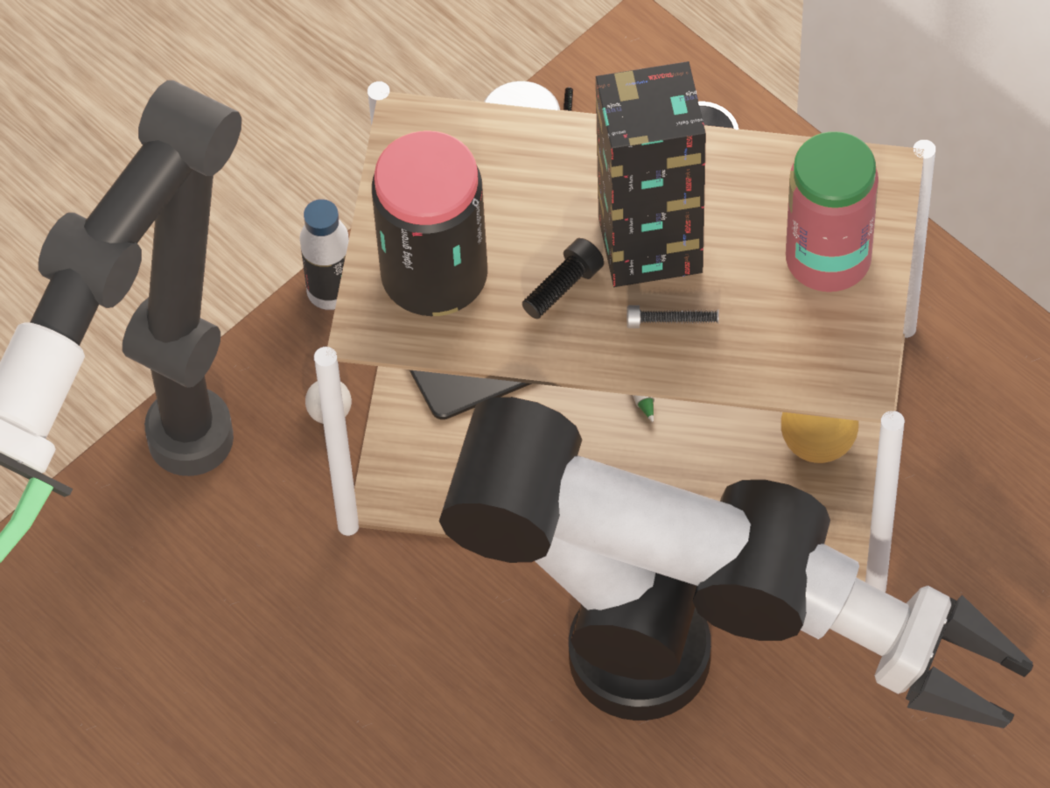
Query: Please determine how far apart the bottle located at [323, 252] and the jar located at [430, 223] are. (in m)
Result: About 0.39 m.
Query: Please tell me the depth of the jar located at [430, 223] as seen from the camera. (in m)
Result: About 3.14 m.
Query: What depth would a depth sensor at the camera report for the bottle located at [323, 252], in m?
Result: About 3.51 m.
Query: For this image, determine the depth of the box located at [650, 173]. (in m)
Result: About 3.13 m.
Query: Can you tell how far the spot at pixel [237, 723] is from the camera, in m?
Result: About 3.39 m.
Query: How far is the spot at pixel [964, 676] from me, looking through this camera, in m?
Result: About 3.40 m.
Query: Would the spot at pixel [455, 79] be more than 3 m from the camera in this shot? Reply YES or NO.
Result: YES.
